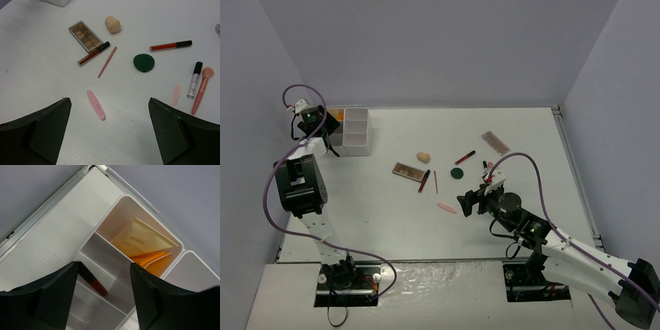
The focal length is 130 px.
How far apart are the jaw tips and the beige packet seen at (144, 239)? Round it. 5 centimetres
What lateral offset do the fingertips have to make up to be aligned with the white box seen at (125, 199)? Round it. right 2 centimetres
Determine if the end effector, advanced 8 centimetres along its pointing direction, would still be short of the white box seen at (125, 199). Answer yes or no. no
